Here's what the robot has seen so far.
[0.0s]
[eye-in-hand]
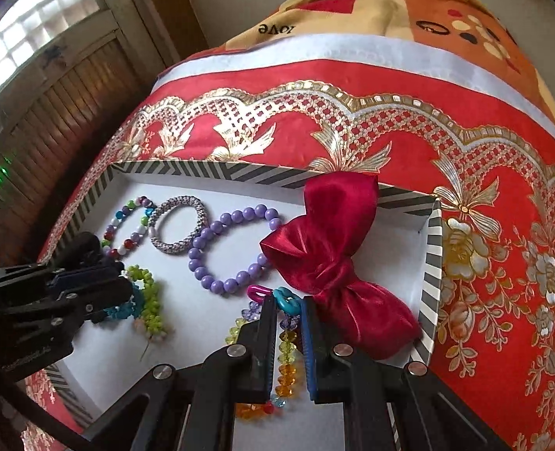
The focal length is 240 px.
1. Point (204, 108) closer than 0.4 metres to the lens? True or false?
true
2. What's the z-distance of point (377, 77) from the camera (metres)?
0.188 metres
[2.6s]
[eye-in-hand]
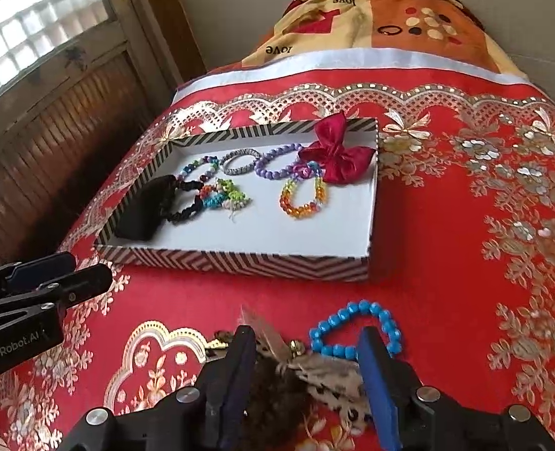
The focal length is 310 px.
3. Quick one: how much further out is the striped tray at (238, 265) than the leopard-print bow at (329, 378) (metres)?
0.091 metres
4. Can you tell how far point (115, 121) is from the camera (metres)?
0.694 metres
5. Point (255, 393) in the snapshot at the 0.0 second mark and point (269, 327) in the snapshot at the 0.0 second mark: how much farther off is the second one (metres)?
0.030 metres
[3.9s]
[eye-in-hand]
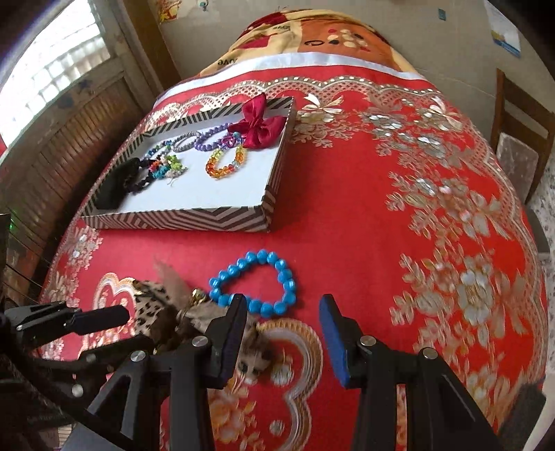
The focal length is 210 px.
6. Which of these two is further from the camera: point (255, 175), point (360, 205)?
point (255, 175)
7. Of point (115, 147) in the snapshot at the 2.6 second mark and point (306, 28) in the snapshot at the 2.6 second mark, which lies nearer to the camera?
point (306, 28) in the snapshot at the 2.6 second mark
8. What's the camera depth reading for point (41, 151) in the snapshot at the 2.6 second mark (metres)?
0.509 metres
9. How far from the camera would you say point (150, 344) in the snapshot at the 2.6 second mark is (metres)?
0.270 metres
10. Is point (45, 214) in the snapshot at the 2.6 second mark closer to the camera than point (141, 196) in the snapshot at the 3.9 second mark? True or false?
false
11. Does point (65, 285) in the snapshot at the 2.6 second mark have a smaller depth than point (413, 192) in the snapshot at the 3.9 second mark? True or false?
true
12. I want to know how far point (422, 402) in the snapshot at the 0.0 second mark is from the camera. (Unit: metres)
0.045 metres
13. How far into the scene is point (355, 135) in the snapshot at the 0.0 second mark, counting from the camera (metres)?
0.190 metres
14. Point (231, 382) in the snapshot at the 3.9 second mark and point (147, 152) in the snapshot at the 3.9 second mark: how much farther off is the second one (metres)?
0.216 metres
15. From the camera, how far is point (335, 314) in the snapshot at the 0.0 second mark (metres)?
0.109 metres
